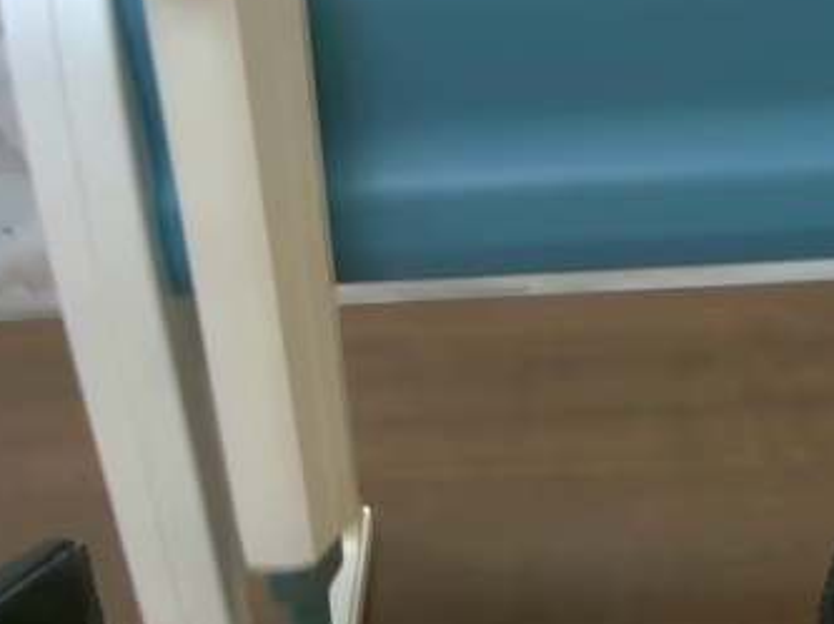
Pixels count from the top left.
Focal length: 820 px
Which direction, left or right, aligns the end effector with the blue bar at (x=765, y=68)? Answer: Right.
How far must you still advance to be level with the blue bar at (x=765, y=68), in centimetres? Answer: 8.1 cm.
In the wrist cam, what up/down offset separates the end effector's pointing axis from the blue bar at (x=765, y=68), in centimetres? Answer: Up 3.9 cm.
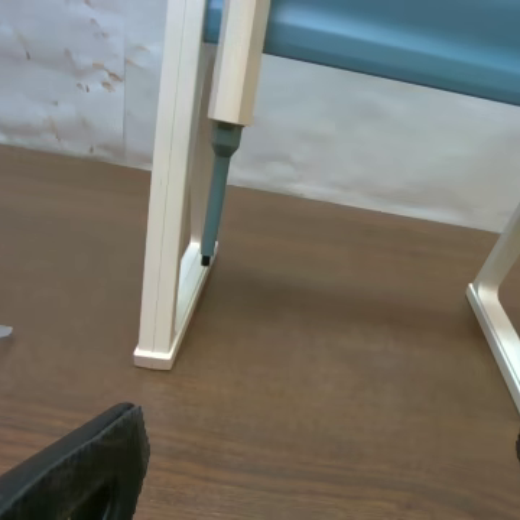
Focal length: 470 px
Which direction, left or right, aligns the end effector with the pipette? Answer: Left.
How far must you still advance to be level with the pipette, in centimetres? Answer: 19.6 cm.
In the wrist cam, what up/down offset separates the end effector's pointing axis from the pipette, in centimetres? Answer: Up 3.6 cm.
